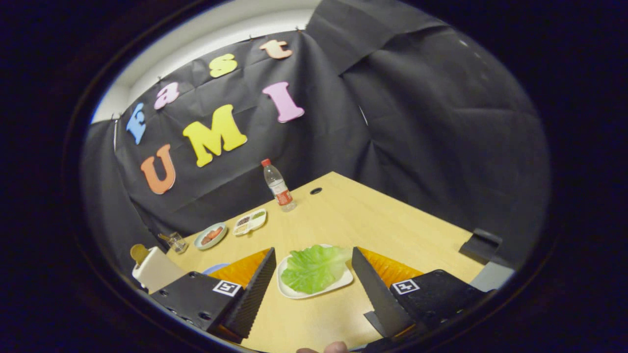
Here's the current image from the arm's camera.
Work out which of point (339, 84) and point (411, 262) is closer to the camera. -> Point (411, 262).
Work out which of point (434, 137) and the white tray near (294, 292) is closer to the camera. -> The white tray near (294, 292).
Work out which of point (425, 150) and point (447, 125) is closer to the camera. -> Point (447, 125).
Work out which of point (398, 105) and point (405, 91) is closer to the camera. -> Point (405, 91).
